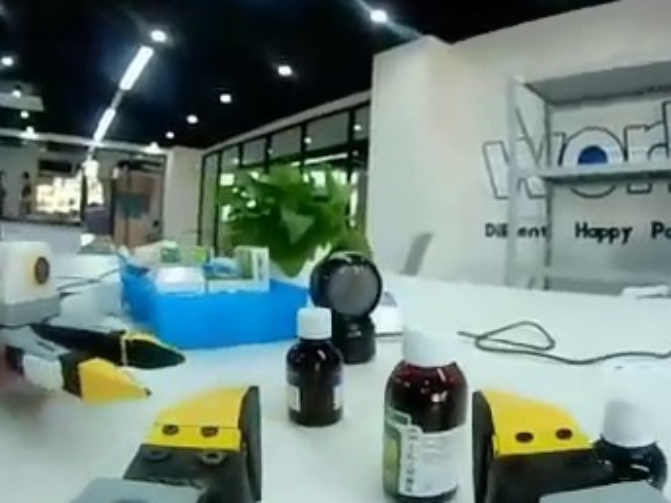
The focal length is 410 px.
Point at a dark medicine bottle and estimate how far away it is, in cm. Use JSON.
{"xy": [313, 363], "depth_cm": 31.1}
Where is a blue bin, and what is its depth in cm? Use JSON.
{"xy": [217, 318], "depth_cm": 50.0}
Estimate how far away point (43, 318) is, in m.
0.247
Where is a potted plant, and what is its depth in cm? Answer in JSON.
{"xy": [287, 213], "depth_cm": 83.1}
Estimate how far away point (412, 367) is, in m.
0.211
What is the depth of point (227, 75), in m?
4.486
